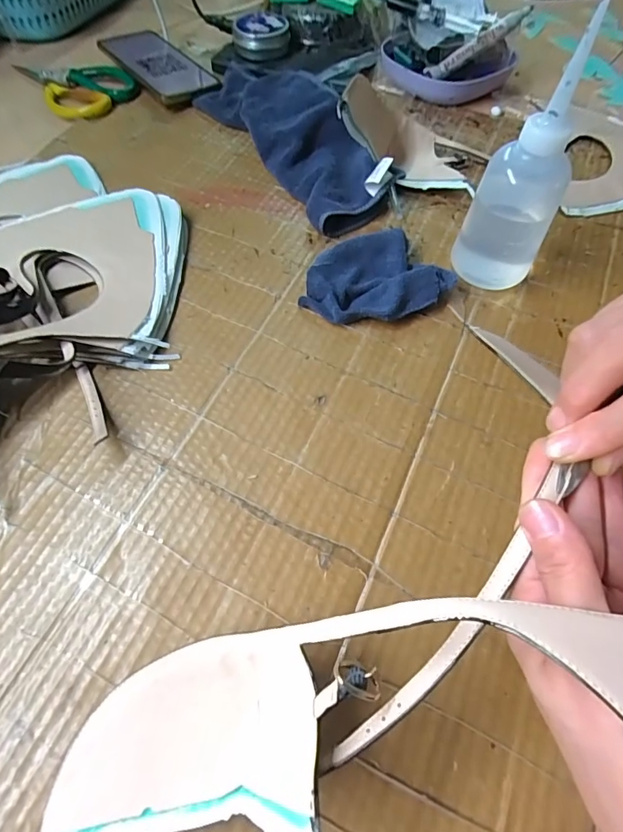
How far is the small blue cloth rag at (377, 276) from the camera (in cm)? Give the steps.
Edge pixels: (301, 307), (447, 270)
True size ≈ 12.3 cm
Size in pixels = √((447 − 301)² + (307 − 270)²) = 151 px
Focal length ≈ 440 px
Depth = focal length × true size ÷ size in pixels = 440 × 12.3 ÷ 151 = 35.8 cm
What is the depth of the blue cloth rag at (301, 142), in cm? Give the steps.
Edge pixels: (231, 66), (379, 215)
True size ≈ 21.0 cm
Size in pixels = √((379 − 231)² + (215 − 66)²) = 210 px
Depth = focal length × true size ÷ size in pixels = 440 × 21.0 ÷ 210 = 44.0 cm
